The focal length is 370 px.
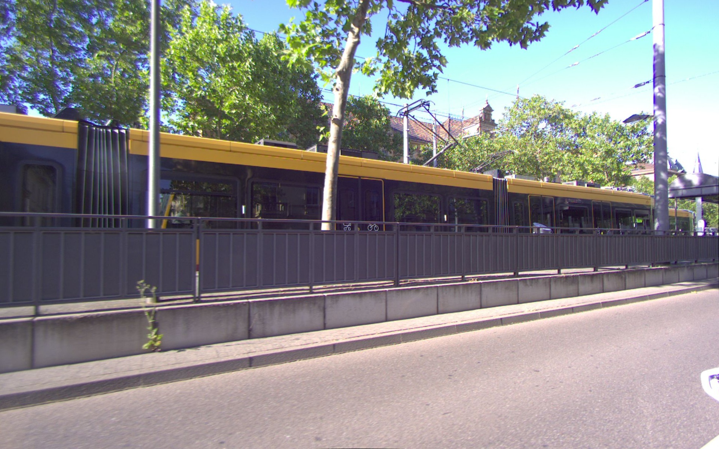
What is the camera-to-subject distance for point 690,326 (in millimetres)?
5798

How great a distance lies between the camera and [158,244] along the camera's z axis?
4.08 meters

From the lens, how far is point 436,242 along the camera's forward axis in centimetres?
617

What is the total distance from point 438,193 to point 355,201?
2578mm

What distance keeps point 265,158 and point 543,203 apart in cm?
1071

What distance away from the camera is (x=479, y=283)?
6.47 metres

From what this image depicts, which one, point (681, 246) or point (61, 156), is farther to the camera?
point (681, 246)

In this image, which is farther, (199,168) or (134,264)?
(199,168)

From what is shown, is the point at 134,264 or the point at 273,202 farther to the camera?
the point at 273,202

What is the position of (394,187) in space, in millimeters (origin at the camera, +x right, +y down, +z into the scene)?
(899, -1063, 10292)

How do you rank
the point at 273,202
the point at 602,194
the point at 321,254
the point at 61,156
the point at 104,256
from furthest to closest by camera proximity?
the point at 602,194 → the point at 273,202 → the point at 61,156 → the point at 321,254 → the point at 104,256

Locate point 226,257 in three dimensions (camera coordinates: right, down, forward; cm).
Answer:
(-165, 35, 447)

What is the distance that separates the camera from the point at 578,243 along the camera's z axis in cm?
829

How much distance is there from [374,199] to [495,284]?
4.31 metres

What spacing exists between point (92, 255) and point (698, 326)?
27.7 feet

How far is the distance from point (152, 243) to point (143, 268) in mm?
273

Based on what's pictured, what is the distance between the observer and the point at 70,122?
6728 millimetres

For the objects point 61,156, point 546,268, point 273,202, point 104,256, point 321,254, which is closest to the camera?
point 104,256

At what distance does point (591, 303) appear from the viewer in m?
7.35

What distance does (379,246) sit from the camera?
560 centimetres

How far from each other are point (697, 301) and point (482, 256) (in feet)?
17.2

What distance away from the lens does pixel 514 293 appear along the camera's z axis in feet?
22.8

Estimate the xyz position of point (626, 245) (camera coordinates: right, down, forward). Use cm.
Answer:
(680, 44, 948)
